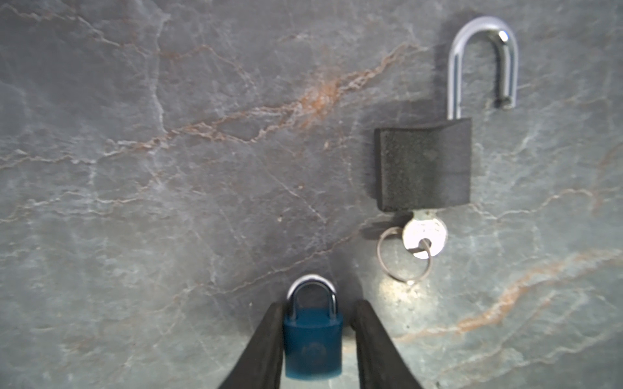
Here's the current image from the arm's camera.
The answer for where the blue padlock at 312,326 is vertically in the image relative to the black padlock at 422,154 is down.
to line up with the gripper, the black padlock at 422,154 should go in the frame to the left.
Carrying the black padlock at 422,154 to the blue padlock at 312,326 means a horizontal move to the left in the frame.
